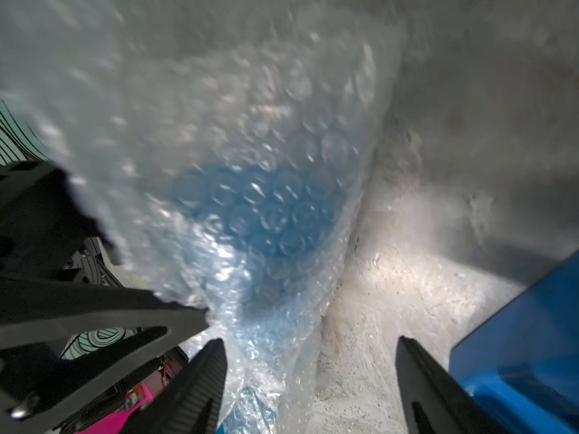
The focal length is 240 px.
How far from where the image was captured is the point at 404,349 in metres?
0.090

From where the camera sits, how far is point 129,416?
18.88 inches

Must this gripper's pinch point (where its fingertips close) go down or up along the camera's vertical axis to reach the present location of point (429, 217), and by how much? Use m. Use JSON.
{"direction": "up", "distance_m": 0.050}

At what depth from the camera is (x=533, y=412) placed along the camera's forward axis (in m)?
0.080

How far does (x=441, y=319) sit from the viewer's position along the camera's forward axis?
122mm

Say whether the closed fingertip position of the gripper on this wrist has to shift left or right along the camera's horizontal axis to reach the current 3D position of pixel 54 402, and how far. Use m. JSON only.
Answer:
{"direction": "left", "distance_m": 0.099}

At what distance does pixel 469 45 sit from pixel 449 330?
121mm

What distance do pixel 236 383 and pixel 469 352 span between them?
120 mm

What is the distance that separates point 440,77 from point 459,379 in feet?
0.400

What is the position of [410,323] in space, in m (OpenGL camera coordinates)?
(0.069, -0.056, -0.134)

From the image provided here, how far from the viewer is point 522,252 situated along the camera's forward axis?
0.093 metres

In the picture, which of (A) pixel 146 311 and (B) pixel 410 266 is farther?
(B) pixel 410 266

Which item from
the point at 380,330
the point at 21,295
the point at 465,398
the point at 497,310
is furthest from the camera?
the point at 380,330

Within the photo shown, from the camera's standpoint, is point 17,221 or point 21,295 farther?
point 17,221

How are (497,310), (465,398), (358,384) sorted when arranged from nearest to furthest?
(465,398), (497,310), (358,384)

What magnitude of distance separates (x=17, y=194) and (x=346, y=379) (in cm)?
21.3

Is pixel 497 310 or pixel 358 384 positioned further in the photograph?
pixel 358 384

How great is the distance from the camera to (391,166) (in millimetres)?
118

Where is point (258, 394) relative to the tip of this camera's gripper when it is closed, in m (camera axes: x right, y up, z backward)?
(-0.025, -0.047, -0.049)

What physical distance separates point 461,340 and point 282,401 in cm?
10.7

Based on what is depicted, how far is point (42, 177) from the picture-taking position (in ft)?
0.430

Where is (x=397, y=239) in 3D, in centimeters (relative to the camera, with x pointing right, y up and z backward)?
(5.8, -1.1, -12.5)

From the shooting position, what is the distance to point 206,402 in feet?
0.284

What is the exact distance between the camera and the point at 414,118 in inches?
4.16

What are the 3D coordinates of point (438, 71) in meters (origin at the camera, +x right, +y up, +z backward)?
(0.061, 0.056, -0.095)

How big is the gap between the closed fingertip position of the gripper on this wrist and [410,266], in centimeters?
6.9

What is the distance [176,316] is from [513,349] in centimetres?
13.4
